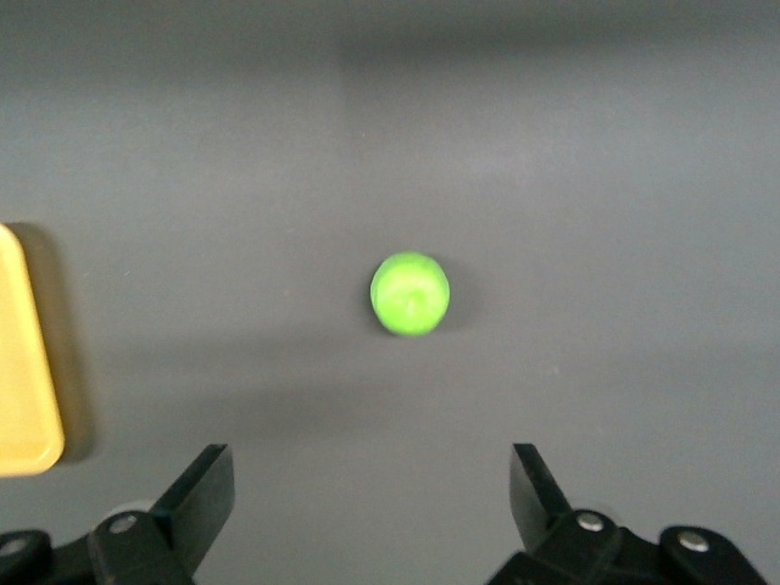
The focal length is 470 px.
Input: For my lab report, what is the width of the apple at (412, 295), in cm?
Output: roughly 7.4 cm
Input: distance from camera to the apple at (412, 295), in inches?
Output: roughly 16.6 in
